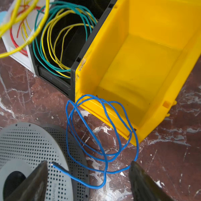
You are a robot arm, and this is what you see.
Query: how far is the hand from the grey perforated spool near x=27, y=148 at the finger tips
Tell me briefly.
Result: approx 12.8 centimeters
